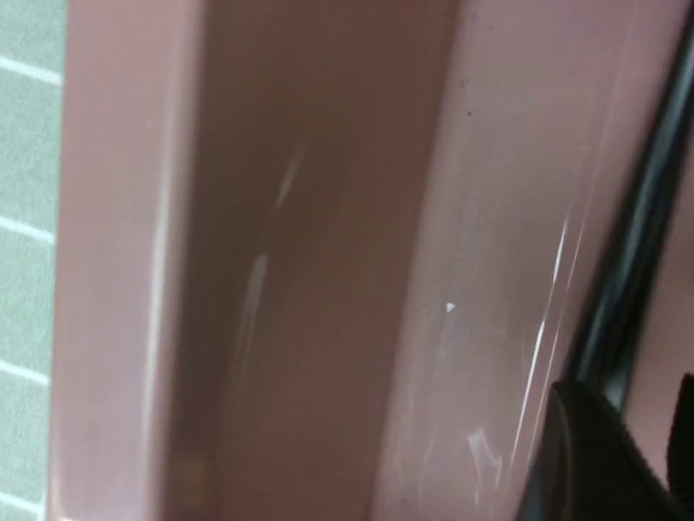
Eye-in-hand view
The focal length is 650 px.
> what is distance of the surface at 22,283 to the camera
(in meters) Format: JSON
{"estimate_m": 0.185}
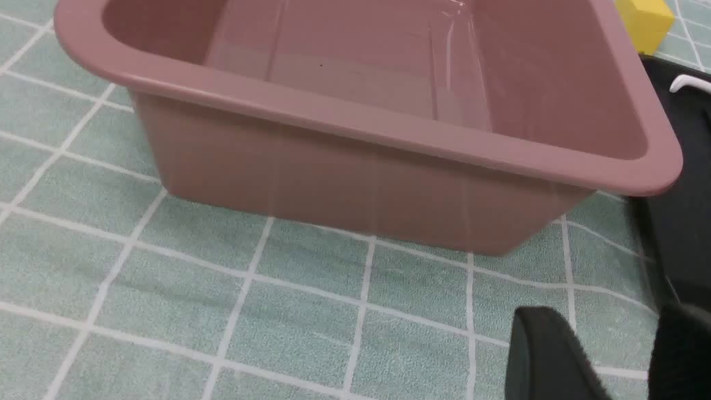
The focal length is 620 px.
> what is distance of the surface at 330,50 to the camera
(in meters) Format: JSON
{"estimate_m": 0.373}
